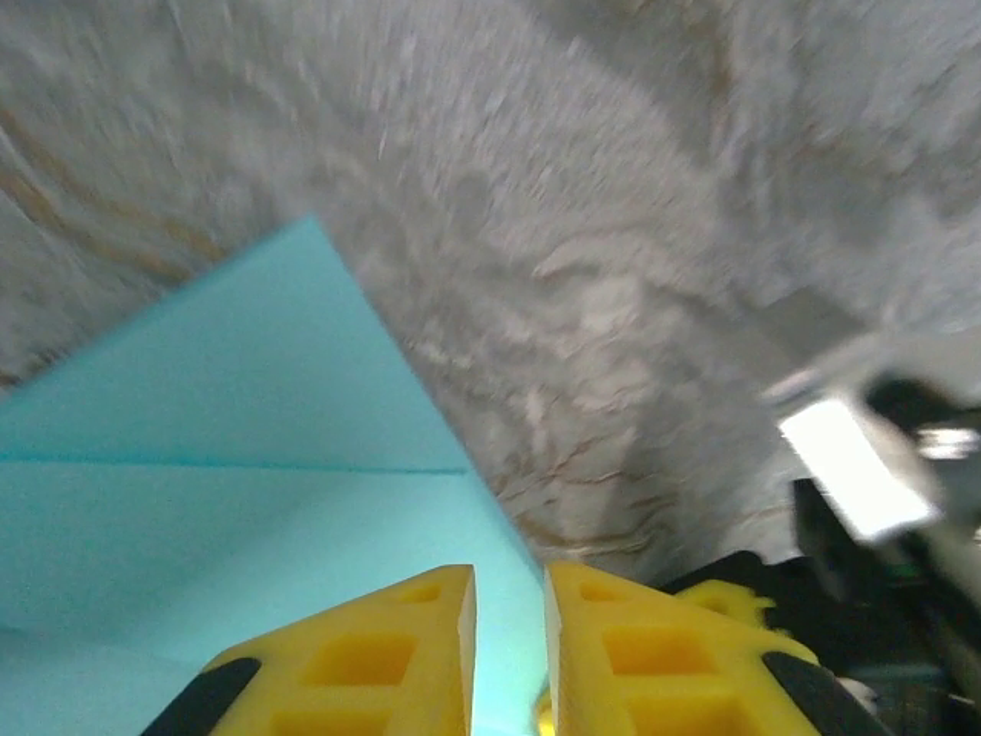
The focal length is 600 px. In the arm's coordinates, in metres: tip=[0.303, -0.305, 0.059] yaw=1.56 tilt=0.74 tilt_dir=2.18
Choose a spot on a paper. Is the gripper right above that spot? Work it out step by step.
Paper: at (232, 460)
Spot straight below the gripper: (389, 528)
Offset right in the image ≈ -0.031 m
Offset up in the image ≈ 0.018 m
Image right, in the arm's axes = (cos(yaw), sin(yaw)) = (cos(1.56), sin(1.56)) = (0.011, 1.000)
Image up, in the arm's axes = (-sin(yaw), cos(yaw)) = (-1.000, 0.011)
Move = offset right × image right + offset up × image up = -0.031 × (0.011, 1.000) + 0.018 × (-1.000, 0.011) = (-0.018, -0.031) m
New position = tip + move = (0.303, -0.305) + (-0.018, -0.031) = (0.285, -0.336) m
Distance to move = √((-0.018)² + (-0.031)²) = 0.036 m
Lined up (within 0.02 m)? 0.036 ≥ 0.02, so no
